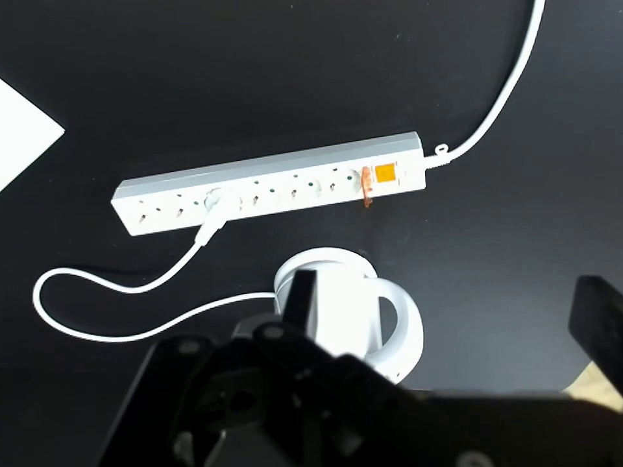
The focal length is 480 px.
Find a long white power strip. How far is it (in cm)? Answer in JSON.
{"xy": [322, 176], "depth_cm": 49.3}
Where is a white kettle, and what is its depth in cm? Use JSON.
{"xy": [345, 323], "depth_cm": 51.1}
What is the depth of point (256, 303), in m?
0.65
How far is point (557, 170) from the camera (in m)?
0.54
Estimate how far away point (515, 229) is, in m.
0.60
